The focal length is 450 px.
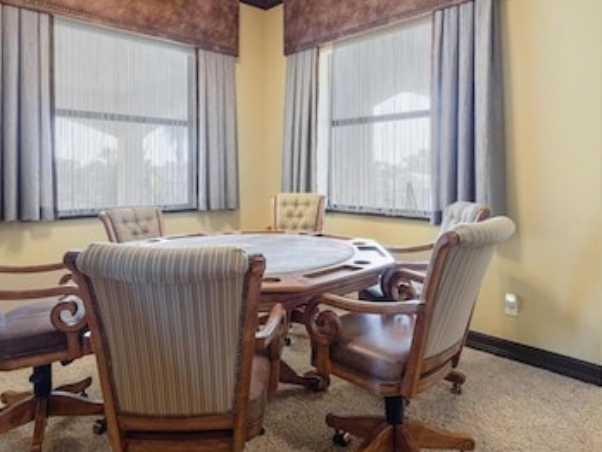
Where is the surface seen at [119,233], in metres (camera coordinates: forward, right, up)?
(2.93, -1.17, -0.03)

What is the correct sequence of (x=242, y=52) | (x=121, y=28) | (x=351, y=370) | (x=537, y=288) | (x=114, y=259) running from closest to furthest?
1. (x=114, y=259)
2. (x=351, y=370)
3. (x=537, y=288)
4. (x=121, y=28)
5. (x=242, y=52)

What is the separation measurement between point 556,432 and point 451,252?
4.04 feet

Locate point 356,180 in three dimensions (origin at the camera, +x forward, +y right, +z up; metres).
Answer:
(3.92, 0.49, 0.42)

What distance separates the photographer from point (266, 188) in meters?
4.59

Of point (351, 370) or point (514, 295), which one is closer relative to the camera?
point (351, 370)

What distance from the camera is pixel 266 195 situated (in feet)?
15.1

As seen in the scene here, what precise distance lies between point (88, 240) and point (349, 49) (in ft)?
8.82

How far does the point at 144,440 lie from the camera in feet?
4.41

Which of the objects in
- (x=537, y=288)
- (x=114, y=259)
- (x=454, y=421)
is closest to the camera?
(x=114, y=259)

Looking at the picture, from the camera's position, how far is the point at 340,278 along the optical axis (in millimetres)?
1817

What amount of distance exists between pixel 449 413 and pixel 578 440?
1.77ft

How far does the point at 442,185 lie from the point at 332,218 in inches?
49.5

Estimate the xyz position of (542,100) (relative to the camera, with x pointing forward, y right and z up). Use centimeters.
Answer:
(264, 147, 77)

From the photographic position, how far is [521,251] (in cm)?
283

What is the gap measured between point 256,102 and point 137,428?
3629 mm

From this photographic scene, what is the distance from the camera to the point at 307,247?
2.48m

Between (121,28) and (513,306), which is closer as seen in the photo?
(513,306)

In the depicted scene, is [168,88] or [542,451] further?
[168,88]

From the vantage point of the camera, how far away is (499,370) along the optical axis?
2775 millimetres

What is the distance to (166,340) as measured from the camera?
4.00 feet

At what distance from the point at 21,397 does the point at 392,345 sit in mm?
1729

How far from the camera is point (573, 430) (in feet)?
7.03
